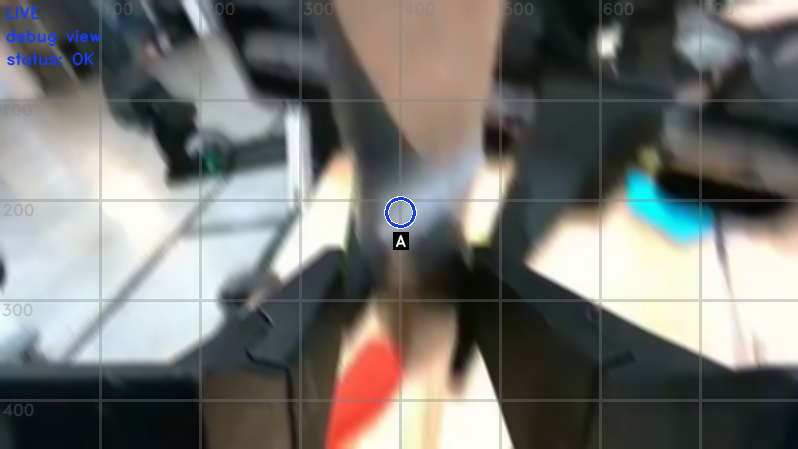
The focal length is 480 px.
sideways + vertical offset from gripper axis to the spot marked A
0.003 meters to the left, 0.020 meters up.

